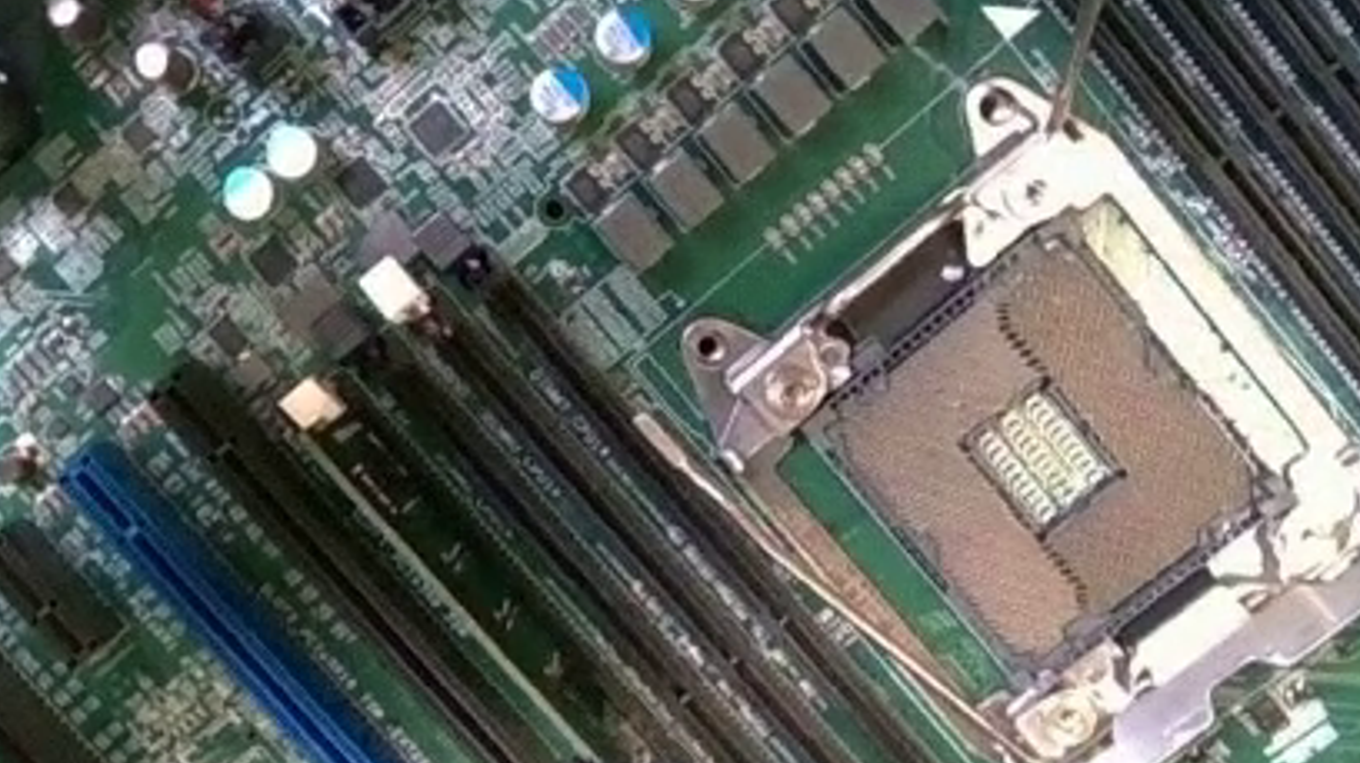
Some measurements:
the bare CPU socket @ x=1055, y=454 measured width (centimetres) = 4.8
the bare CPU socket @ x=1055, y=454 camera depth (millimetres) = 206
